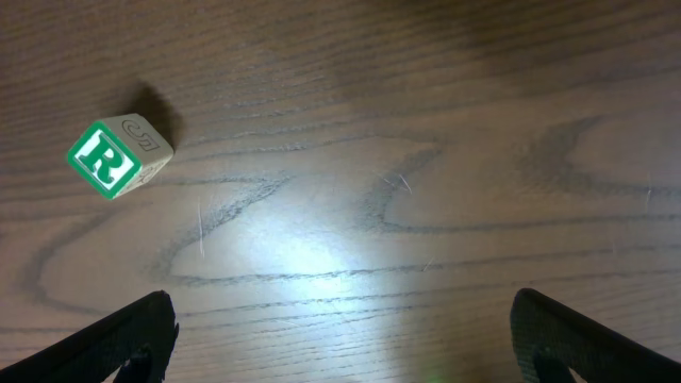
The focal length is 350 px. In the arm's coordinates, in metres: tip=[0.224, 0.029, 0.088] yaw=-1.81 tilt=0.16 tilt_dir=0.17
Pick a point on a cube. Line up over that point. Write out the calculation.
Cube: pixel (121, 152)
Spot straight below the gripper: (350, 201)
Error right in the picture ≈ -0.108 m
Error up in the picture ≈ 0.031 m
Picture right, in the arm's axes = (cos(yaw), sin(yaw)) = (cos(-1.81), sin(-1.81)) = (-0.237, -0.972)
Picture up, in the arm's axes = (-sin(yaw), cos(yaw)) = (0.972, -0.237)
Move = error right × picture right + error up × picture up = -0.108 × (-0.237, -0.972) + 0.031 × (0.972, -0.237) = (0.056, 0.098) m
Target = tip + move = (0.224, 0.029) + (0.056, 0.098) = (0.280, 0.127) m
Length of the move = √(0.056² + 0.098²) = 0.113 m
Lined up before moving (within 0.02 m)? 0.113 ≥ 0.02, so no
